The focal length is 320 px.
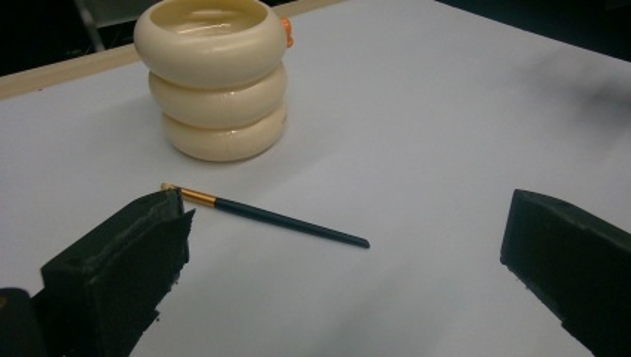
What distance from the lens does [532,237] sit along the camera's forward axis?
0.076 metres

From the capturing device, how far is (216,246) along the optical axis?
210mm

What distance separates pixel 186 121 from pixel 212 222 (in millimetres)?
73

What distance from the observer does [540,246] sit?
0.245ft

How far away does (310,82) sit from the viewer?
1.182 feet

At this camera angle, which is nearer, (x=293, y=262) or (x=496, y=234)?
(x=293, y=262)

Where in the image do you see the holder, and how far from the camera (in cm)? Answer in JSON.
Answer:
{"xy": [216, 75], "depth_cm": 20.1}

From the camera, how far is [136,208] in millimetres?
71

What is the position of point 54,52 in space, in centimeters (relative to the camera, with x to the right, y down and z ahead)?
(-103.2, -49.8, 126.5)

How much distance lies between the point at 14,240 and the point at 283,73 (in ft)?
0.684

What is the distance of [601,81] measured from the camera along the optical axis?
410mm

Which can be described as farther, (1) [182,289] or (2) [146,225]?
(1) [182,289]

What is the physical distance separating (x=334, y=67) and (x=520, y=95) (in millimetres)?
219

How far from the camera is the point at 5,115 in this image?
11.19 inches

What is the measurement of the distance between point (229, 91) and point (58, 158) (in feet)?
0.513

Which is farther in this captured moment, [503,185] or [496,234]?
[503,185]

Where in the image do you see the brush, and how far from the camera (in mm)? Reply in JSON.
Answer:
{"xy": [265, 216], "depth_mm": 223}

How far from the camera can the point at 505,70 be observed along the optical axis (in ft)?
1.357

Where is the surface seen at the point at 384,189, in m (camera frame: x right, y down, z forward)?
(0.055, 0.009, 0.256)
